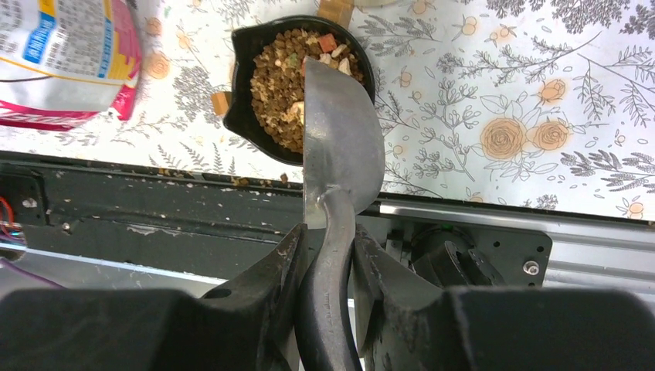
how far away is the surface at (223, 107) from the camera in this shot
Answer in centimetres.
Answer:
approx. 31.0 cm
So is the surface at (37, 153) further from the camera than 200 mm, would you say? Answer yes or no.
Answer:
yes
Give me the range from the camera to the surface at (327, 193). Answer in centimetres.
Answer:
approx. 14.7 cm
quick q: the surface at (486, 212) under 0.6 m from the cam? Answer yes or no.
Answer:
yes
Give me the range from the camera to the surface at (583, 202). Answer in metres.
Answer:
approx. 0.313 m
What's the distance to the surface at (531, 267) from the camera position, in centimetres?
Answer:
approx. 32.9 cm
